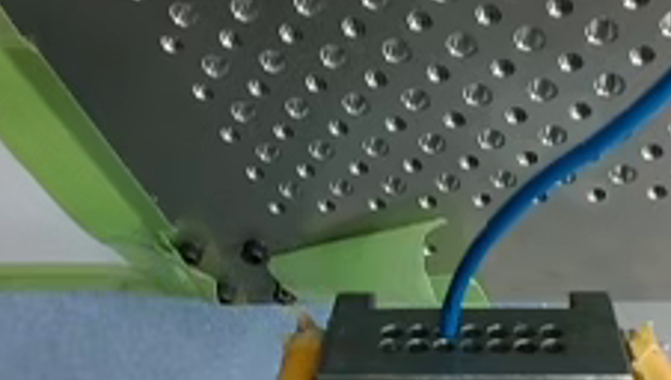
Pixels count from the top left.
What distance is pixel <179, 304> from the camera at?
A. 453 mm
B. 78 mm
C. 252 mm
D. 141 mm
A. 453 mm
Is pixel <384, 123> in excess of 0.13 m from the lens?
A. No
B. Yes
B. Yes
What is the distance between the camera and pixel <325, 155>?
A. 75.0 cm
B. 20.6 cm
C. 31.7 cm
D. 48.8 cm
C. 31.7 cm
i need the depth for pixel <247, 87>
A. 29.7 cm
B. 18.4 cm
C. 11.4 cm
A. 29.7 cm
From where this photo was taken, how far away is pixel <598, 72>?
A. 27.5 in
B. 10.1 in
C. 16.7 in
B. 10.1 in
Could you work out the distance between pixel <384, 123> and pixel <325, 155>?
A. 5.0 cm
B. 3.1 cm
B. 3.1 cm
